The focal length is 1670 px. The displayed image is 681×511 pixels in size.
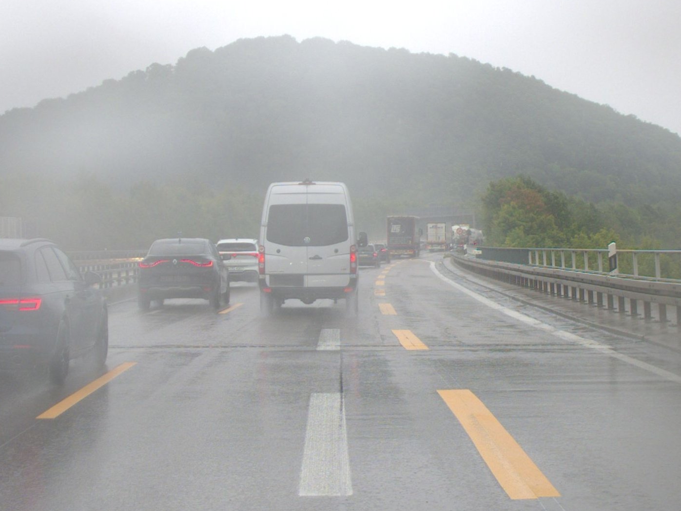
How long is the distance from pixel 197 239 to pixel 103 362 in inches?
592

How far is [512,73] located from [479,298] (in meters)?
2.96

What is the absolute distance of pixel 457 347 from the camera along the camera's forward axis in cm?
2192

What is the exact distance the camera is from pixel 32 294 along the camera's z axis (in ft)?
48.5

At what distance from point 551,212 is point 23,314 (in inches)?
354

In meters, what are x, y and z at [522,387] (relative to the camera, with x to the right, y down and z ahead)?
(2.37, 1.70, 21.76)

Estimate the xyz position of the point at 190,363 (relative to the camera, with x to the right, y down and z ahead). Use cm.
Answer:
(-321, 230, 3561)

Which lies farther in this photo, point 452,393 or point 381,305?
point 381,305

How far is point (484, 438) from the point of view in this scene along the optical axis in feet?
39.3

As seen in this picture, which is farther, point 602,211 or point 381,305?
point 381,305

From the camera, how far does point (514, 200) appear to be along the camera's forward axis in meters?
22.0

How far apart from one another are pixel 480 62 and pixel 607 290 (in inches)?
134

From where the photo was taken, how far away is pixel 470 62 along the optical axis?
72.1 feet

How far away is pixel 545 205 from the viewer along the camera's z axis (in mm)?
21874

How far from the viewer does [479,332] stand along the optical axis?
21972 millimetres

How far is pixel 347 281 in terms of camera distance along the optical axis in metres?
32.1

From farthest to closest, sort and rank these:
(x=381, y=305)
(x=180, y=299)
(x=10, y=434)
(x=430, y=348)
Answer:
(x=180, y=299) > (x=381, y=305) > (x=430, y=348) > (x=10, y=434)

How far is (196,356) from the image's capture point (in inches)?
1405

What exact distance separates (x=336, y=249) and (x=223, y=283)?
4.27m

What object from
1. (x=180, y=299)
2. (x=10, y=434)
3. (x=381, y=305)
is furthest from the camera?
(x=180, y=299)

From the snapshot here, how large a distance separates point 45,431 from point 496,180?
8.82 m

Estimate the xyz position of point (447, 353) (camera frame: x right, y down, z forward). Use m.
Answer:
(1.41, 1.28, 22.03)

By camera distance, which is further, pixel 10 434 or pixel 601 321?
pixel 601 321
